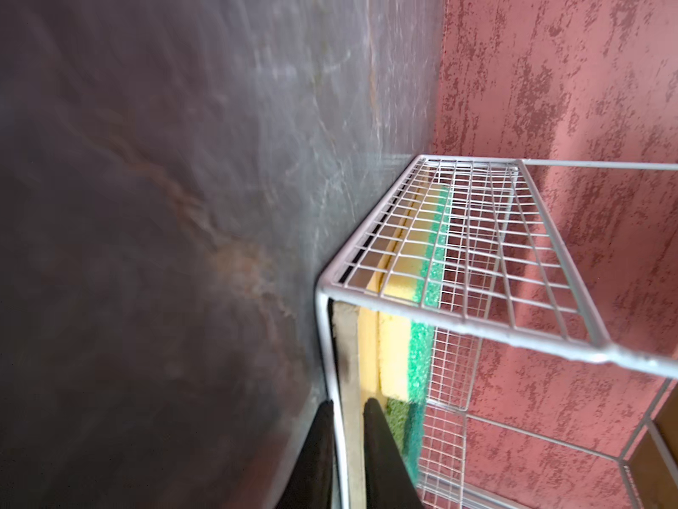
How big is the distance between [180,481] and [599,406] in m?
0.619

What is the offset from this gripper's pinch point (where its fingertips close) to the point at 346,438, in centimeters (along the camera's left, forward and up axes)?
(-0.1, 3.4, -2.7)

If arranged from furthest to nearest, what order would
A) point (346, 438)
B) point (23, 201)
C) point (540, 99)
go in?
point (540, 99)
point (346, 438)
point (23, 201)

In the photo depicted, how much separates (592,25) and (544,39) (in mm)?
40

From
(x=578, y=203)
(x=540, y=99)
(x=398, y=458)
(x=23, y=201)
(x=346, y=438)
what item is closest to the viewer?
(x=23, y=201)

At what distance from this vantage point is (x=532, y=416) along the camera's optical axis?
0.503 meters

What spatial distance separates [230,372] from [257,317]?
0.012 m

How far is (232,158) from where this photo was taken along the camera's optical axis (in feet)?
0.185

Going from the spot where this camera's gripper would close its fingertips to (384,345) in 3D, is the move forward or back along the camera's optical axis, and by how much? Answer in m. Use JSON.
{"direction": "forward", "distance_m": 0.038}

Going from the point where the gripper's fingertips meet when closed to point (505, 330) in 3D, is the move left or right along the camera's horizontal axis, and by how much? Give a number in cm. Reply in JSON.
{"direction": "right", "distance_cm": 4.0}

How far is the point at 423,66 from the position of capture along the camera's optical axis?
8.93 inches

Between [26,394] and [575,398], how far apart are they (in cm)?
62.6

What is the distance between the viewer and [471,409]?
55.5 cm

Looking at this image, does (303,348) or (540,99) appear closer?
(303,348)

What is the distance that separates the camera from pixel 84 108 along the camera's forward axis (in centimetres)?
3.4

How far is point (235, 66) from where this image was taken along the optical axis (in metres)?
0.054

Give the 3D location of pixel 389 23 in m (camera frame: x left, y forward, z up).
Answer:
(-0.024, 0.133, 0.101)

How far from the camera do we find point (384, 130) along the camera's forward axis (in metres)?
0.147

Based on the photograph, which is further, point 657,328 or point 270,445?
point 657,328

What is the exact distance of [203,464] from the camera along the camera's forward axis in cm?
6.1

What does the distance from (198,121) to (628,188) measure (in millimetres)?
445

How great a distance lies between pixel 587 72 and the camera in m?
0.289

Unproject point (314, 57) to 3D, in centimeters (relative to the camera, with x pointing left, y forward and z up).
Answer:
(0.7, 7.8, 5.0)

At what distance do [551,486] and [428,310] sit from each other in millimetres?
758

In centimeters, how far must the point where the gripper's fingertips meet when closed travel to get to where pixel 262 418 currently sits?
2.9

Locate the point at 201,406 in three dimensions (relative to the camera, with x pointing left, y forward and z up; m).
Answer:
(0.027, 0.058, -0.028)

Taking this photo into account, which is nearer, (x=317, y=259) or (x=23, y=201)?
(x=23, y=201)
